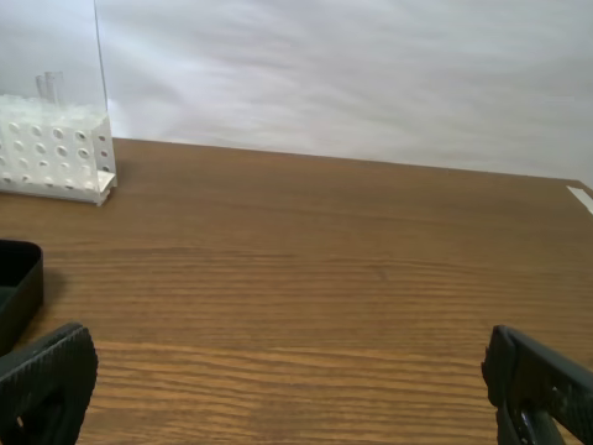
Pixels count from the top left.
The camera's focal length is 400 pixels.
Taking depth into account, the spot at pixel (504,165) and the spot at pixel (332,283) are 0.446 m apart.
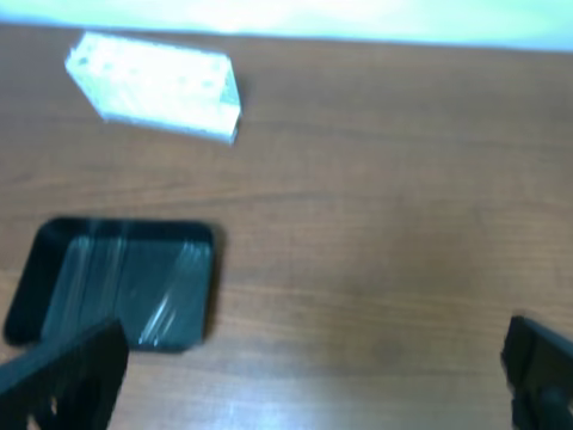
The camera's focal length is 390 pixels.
Taking depth into account, the spot at pixel (235,99) and the spot at pixel (467,333) are 0.374 m apart.
